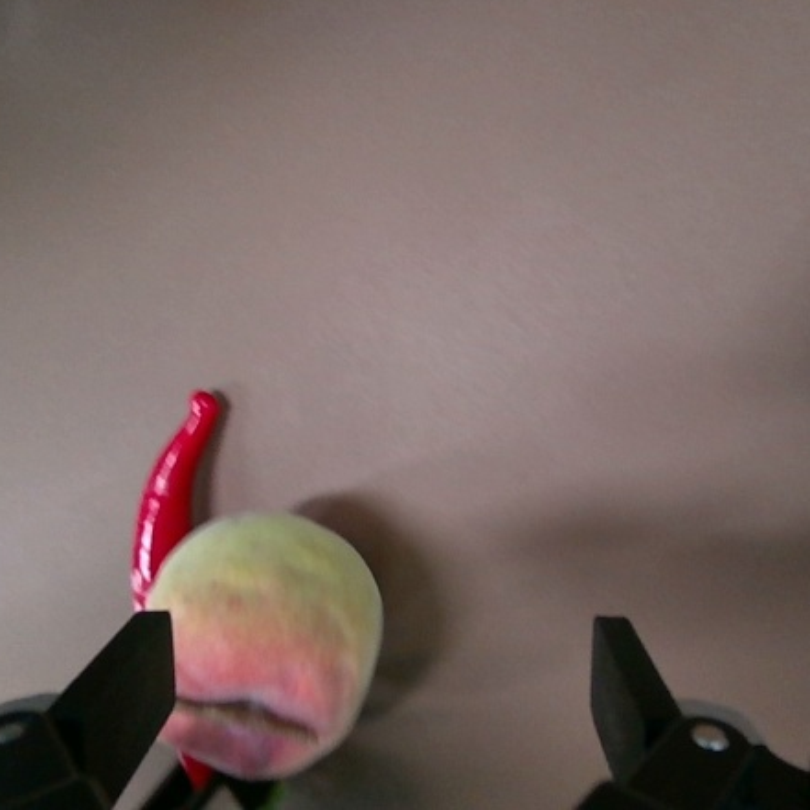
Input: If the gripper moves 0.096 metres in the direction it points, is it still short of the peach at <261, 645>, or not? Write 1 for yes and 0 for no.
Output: 0
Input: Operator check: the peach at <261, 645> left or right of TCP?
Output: left
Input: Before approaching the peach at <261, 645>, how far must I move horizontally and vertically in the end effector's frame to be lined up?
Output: 0.040 metres to the left and 0.024 metres down
